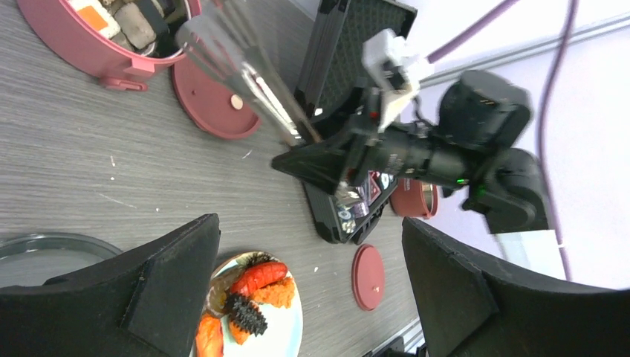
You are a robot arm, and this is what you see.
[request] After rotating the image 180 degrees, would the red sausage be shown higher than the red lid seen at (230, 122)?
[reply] yes
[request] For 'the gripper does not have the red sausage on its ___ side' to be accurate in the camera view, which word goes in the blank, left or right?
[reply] right
